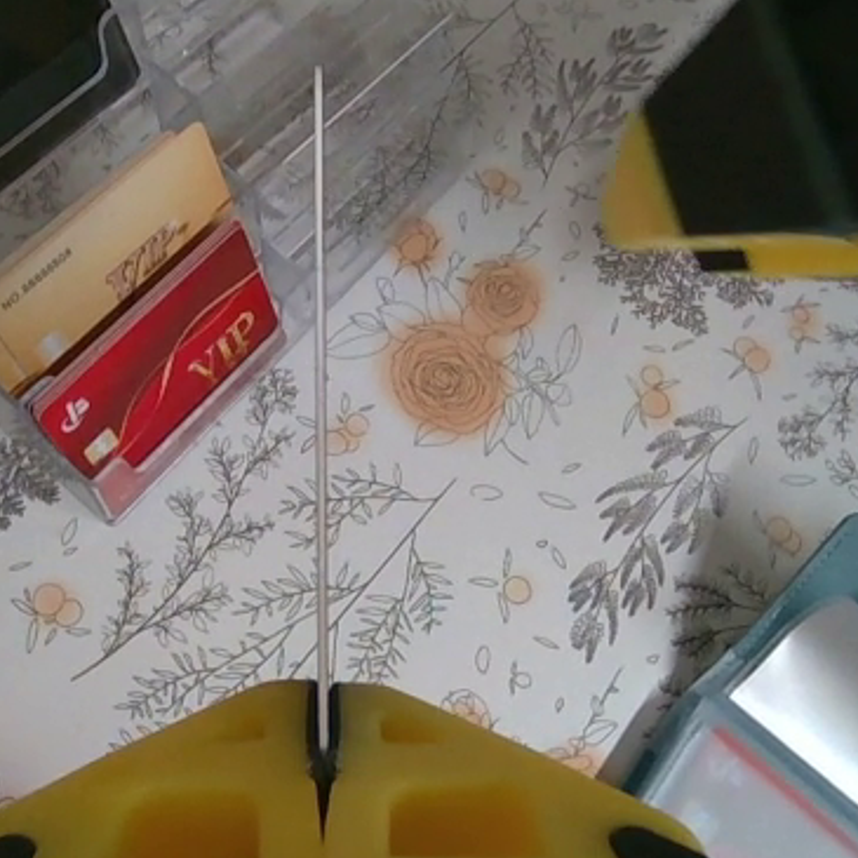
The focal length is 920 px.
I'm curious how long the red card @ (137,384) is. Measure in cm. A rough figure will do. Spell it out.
Eight centimetres
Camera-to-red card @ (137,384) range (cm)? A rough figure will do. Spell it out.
Twenty-seven centimetres
